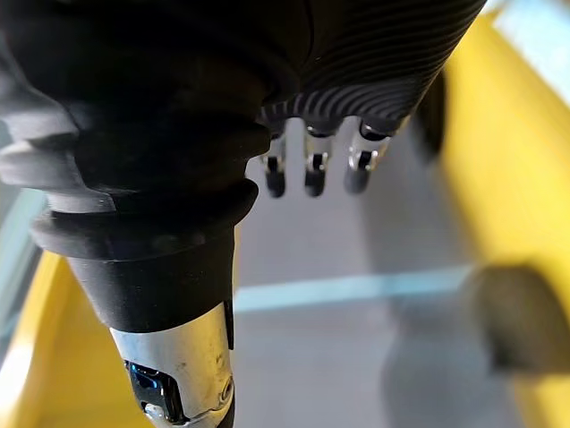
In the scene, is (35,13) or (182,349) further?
(182,349)

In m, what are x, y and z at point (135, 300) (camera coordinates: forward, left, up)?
(0.066, 0.037, -0.022)

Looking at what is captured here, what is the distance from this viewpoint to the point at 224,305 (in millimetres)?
81

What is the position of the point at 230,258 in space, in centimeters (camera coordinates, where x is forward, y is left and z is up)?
(7.6, 1.5, -1.3)

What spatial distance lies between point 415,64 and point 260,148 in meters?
0.053

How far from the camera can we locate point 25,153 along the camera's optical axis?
0.166 ft

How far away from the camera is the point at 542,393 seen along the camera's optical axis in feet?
0.938

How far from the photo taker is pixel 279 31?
0.058 m

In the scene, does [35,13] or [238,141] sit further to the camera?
[238,141]

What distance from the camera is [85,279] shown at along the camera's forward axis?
6.4 cm

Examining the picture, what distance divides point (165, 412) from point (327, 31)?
11.6 cm

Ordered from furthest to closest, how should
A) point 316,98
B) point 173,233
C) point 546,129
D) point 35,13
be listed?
point 546,129 → point 316,98 → point 173,233 → point 35,13

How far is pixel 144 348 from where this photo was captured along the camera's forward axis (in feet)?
0.241

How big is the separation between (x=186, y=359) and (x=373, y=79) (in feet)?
0.334

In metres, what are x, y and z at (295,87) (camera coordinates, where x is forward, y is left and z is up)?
(0.072, -0.003, 0.033)

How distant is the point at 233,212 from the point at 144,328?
0.039m

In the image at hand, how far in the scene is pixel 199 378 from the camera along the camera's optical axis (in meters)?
0.081

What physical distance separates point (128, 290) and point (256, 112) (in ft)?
0.176

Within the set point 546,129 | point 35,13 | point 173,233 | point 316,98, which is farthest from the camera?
point 546,129

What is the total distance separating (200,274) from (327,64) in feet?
0.219

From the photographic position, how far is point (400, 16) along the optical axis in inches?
2.74

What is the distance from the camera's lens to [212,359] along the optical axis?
8.3cm

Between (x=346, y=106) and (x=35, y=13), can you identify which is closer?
(x=35, y=13)
